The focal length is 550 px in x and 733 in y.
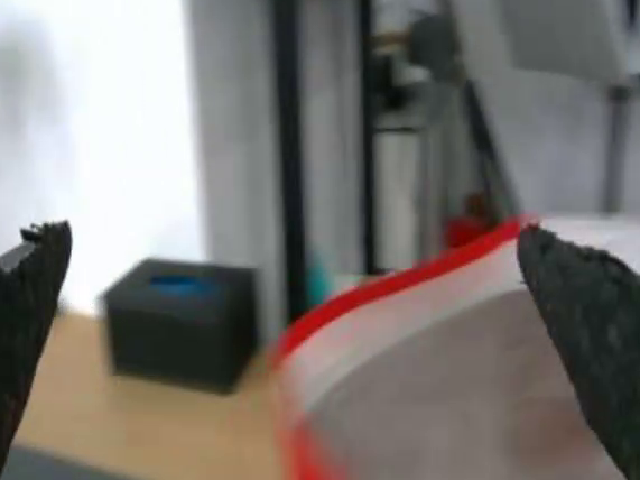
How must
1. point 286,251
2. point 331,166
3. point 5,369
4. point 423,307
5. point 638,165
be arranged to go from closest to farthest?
point 5,369 → point 423,307 → point 286,251 → point 331,166 → point 638,165

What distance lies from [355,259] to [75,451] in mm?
956

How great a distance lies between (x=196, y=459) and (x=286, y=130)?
41.0 centimetres

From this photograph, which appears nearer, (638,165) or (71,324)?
(71,324)

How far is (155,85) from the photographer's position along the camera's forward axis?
0.786 m

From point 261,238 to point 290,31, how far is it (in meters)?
0.302

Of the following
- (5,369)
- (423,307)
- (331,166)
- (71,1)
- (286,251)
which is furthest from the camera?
(331,166)

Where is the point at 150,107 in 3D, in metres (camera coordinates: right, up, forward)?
(-0.256, 0.150, 0.797)

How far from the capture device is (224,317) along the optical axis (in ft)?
2.328

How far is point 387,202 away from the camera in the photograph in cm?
190.8

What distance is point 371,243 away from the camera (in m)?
1.483

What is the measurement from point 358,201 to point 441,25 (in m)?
1.232

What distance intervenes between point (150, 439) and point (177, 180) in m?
0.296

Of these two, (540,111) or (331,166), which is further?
(540,111)

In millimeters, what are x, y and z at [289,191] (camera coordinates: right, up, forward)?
(-53, 60, 900)

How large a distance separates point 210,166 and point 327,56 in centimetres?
53.0

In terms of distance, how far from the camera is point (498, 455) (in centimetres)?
29.0

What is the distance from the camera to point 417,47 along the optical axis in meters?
2.377

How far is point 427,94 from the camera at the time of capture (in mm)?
2141

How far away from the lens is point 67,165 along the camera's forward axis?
0.880 m

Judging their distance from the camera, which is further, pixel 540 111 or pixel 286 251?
pixel 540 111

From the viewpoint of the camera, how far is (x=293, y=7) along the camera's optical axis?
79.6cm

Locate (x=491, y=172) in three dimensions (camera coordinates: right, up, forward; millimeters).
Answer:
(807, 244, 2737)
